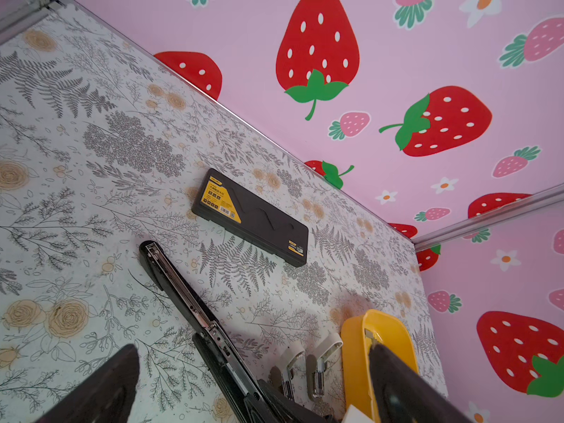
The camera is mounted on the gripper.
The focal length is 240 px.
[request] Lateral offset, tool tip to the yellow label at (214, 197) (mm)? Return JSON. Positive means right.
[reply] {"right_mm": -68}
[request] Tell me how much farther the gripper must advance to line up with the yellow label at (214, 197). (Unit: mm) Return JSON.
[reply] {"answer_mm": 332}
